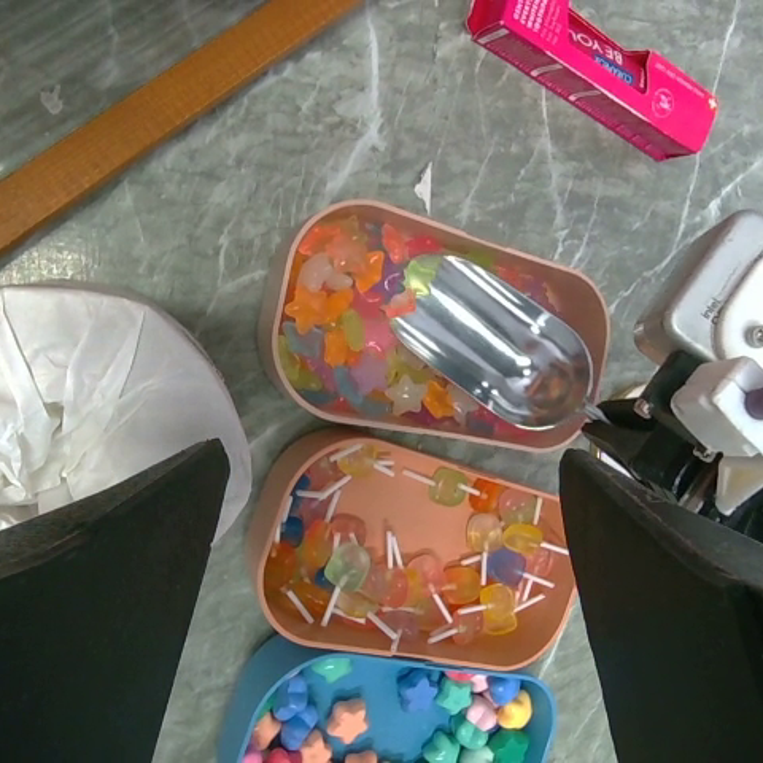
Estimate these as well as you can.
to reach the orange tray near 387,501 do the jaws go right?
No
the depth at the orange tray near 387,501?
34.1 cm
In this picture, how far from the camera is the blue tray near 401,732?
36.3 cm
